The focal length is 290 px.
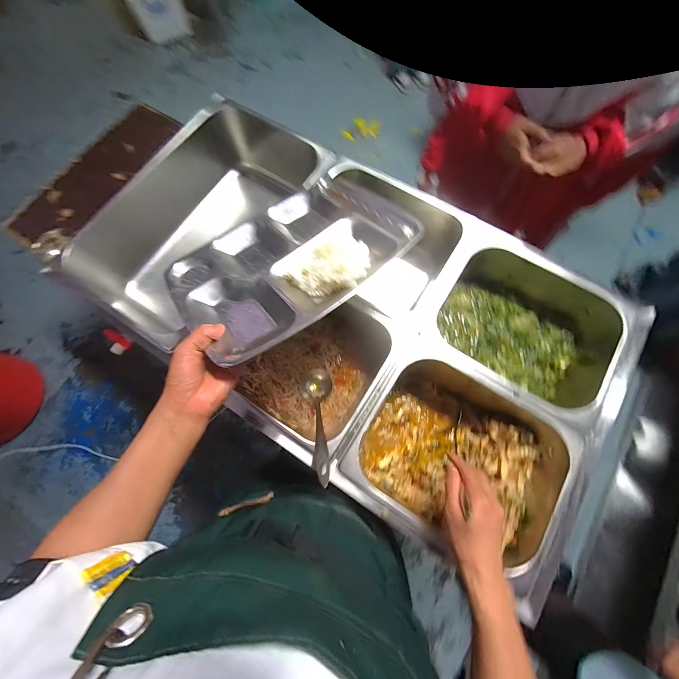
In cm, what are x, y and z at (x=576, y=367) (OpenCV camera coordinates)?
(46.6, 5.4, 56.8)

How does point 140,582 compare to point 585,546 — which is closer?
point 140,582

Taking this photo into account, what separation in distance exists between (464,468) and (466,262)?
36.9 cm

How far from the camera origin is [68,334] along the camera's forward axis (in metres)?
1.455

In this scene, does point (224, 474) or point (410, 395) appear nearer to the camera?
point (410, 395)

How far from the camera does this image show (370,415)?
1.576ft

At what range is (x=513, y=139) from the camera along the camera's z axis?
0.582 metres

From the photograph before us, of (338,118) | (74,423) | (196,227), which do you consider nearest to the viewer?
(196,227)

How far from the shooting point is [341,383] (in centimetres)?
63.0

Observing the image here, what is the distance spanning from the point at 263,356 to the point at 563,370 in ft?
1.993

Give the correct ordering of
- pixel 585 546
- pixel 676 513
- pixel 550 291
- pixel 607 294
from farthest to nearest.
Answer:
pixel 585 546 → pixel 676 513 → pixel 550 291 → pixel 607 294

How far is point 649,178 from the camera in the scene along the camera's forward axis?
5.014 ft

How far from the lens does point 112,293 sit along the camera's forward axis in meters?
0.651

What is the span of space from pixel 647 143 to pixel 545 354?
0.520 metres

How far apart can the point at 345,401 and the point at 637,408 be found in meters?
1.534

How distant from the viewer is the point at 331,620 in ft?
0.579

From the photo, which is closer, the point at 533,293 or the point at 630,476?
the point at 533,293

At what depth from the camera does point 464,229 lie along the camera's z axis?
56.6 centimetres

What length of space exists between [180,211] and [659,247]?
7.044 ft

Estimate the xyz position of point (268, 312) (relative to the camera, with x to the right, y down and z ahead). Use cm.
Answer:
(-9.5, -3.6, 38.4)

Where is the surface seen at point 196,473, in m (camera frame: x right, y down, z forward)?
(-0.624, 0.584, 1.261)

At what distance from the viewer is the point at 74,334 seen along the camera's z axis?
4.822ft

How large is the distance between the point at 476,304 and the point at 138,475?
0.652 meters
